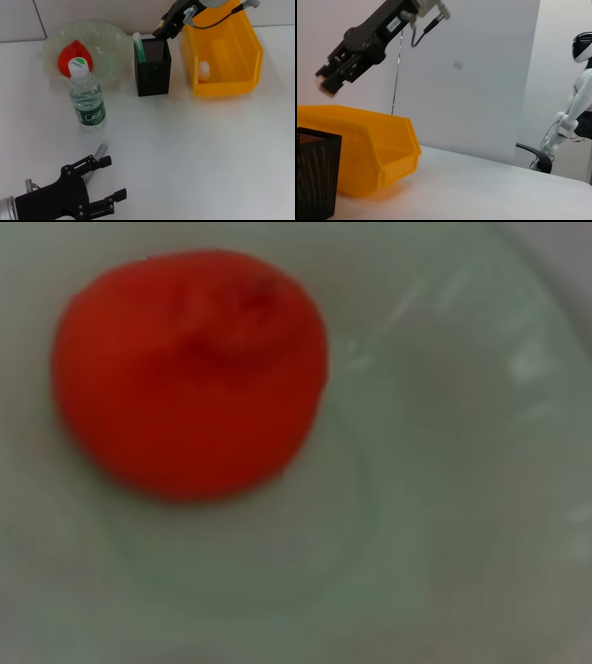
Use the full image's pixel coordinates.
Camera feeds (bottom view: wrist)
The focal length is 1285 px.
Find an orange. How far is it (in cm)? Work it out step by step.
Location: (192, 369)
Endpoints: (53, 388), (329, 365)
Span in the image = √((329 - 53)² + (388 - 365)²) = 277 px
Physical span ≈ 8.5 cm
Distance from the camera = focal length × physical span / span in the image = 1285 × 8.5 / 277 = 39.4 cm
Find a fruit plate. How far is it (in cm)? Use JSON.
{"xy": [497, 493], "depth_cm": 41.8}
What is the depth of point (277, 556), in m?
0.41
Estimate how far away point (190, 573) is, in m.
0.39
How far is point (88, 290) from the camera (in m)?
0.39
